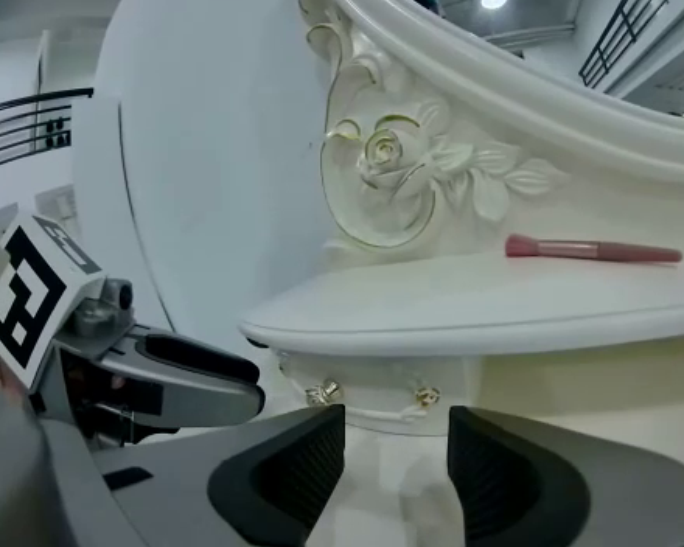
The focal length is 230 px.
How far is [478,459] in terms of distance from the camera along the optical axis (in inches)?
2.37

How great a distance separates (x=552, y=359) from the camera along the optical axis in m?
0.133

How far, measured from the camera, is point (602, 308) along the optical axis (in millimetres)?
53

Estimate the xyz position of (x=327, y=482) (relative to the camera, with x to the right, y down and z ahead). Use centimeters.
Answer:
(-1.0, 7.8, 7.1)

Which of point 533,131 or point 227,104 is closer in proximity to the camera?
point 533,131

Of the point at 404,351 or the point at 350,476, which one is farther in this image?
the point at 350,476

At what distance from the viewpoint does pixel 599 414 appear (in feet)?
0.248

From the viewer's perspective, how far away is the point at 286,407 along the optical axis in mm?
203

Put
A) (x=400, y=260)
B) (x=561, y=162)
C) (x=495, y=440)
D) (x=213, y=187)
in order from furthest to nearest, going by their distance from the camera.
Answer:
(x=213, y=187), (x=400, y=260), (x=561, y=162), (x=495, y=440)

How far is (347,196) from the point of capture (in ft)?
0.780

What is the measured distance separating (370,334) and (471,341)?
4.4 centimetres

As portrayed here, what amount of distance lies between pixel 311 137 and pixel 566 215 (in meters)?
0.288

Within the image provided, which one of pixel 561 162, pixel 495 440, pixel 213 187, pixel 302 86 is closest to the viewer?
pixel 495 440

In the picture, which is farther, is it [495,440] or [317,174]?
[317,174]

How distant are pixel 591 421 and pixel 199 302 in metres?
0.834

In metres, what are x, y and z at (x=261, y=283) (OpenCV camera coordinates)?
(-0.148, 0.017, 0.438)

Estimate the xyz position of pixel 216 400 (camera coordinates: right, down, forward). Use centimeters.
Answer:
(-7.6, 7.1, 12.4)

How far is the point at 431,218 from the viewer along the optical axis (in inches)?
7.36

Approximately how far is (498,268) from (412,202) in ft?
0.315

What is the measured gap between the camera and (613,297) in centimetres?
5.4

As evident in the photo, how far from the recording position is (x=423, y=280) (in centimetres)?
14.8

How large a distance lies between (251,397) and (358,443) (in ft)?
0.261

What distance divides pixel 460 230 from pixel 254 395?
19.9 cm
